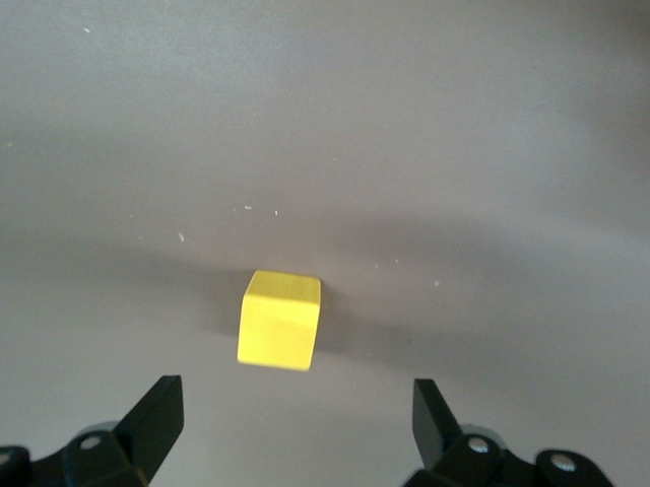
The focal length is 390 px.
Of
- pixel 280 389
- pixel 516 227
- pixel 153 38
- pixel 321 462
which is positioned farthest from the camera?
pixel 321 462

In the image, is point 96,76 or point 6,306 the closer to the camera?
point 96,76

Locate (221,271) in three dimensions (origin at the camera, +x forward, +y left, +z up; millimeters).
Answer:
(293, 79, -20)

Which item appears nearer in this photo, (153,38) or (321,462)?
(153,38)

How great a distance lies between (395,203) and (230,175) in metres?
0.117

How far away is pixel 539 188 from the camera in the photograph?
0.276 metres

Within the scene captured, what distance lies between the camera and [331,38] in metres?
0.248

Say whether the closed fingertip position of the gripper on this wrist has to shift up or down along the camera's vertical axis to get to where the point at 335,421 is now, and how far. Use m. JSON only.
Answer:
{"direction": "down", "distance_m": 0.090}

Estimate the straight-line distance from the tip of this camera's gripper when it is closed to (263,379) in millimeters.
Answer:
168

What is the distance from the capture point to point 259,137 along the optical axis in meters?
0.265

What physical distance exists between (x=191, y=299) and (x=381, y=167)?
0.565ft

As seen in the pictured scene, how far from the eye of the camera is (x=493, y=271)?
0.962 ft

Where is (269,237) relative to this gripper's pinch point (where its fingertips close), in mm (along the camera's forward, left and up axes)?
(122, 31, 65)

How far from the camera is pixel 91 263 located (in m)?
0.290

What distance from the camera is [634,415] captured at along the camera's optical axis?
1.084 feet

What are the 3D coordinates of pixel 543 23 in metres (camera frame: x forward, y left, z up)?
(0.247, -0.137, 0.140)

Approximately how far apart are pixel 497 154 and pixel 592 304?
14.4 centimetres

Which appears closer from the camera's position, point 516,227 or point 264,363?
point 264,363

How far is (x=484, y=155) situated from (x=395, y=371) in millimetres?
179

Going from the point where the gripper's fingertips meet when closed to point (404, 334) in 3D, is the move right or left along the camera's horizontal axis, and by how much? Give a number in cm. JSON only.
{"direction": "right", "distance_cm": 7.1}

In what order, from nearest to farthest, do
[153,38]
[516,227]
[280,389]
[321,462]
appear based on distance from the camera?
[153,38] → [516,227] → [280,389] → [321,462]

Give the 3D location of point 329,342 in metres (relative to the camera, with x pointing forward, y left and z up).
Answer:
(0.310, -0.002, -0.077)

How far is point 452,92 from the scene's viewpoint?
258 millimetres

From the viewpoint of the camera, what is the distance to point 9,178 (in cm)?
27.2

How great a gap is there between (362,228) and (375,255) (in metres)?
0.022

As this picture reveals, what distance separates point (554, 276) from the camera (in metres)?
0.295

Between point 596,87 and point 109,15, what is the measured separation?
0.318m
